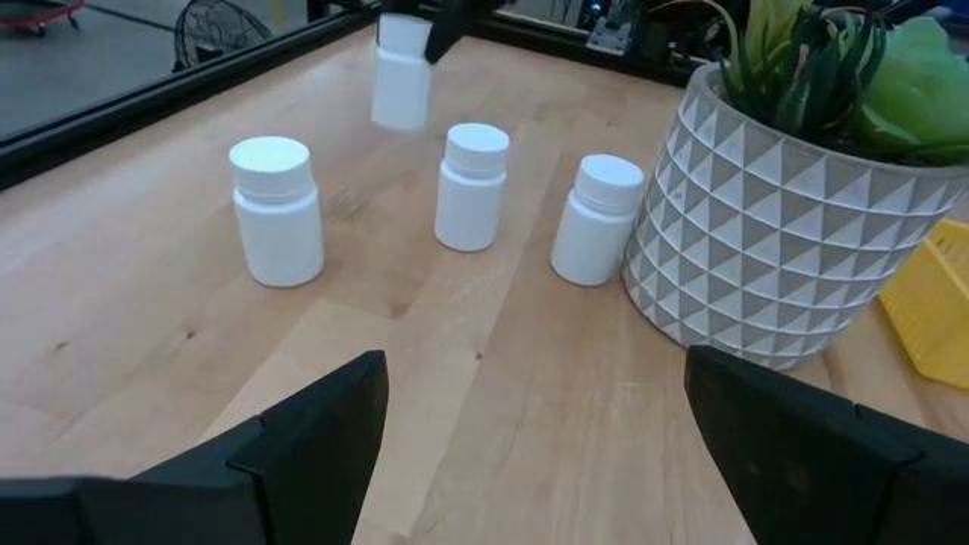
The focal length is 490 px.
required gripper move to reach the white faceted pot near (782, 224): right 0.117 m, up 0.005 m, forward 0.111 m
forward fingertip travel left to the basket near (924, 295): 0.177 m
the potted plant near (812, 173) relative offset (hand frame): right 0.121 m, up 0.028 m, forward 0.103 m
in-hand camera vertical offset from the tool axis to the bottle near (274, 196): up 0.013 m
the basket near (924, 295) sideways correction: right 0.253 m
gripper lateral delta to the bottle near (274, 196): left 0.110 m
